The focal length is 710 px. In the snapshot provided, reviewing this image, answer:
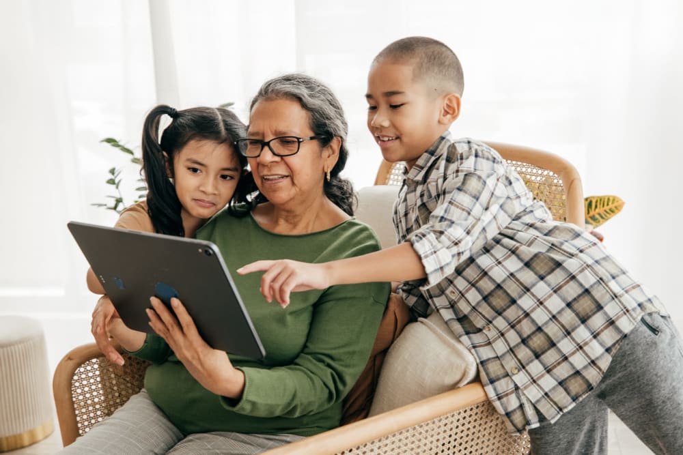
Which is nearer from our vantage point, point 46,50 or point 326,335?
point 326,335

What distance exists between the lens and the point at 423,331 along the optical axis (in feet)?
4.54

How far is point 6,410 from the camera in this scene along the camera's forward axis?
2.51 metres

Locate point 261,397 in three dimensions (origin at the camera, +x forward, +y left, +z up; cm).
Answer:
(121, 14, -29)

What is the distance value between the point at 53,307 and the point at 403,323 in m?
2.54

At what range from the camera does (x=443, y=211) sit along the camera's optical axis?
1.28m

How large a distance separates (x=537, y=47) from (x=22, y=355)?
2218 mm

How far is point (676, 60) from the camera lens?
2635 millimetres

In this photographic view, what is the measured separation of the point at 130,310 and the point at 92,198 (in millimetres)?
2316

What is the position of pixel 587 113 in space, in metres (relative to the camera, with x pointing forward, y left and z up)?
(2.75, -0.95, 0.44)

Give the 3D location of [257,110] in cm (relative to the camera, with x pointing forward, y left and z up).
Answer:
(143, 17, 24)

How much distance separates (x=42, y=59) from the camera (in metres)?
3.26

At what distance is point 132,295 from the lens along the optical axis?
115cm

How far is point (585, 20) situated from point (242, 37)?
1366 millimetres

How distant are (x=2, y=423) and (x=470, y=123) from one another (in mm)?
2088

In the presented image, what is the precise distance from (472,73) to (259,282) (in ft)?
5.53

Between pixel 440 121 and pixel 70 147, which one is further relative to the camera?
pixel 70 147

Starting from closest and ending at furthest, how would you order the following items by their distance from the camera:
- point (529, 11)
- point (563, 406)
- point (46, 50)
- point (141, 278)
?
point (141, 278) → point (563, 406) → point (529, 11) → point (46, 50)

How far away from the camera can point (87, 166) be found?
10.9ft

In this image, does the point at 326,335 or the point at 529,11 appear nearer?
the point at 326,335

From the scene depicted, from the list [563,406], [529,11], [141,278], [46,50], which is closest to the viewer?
[141,278]

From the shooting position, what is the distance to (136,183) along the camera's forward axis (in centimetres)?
323

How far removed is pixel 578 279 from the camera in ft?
4.29
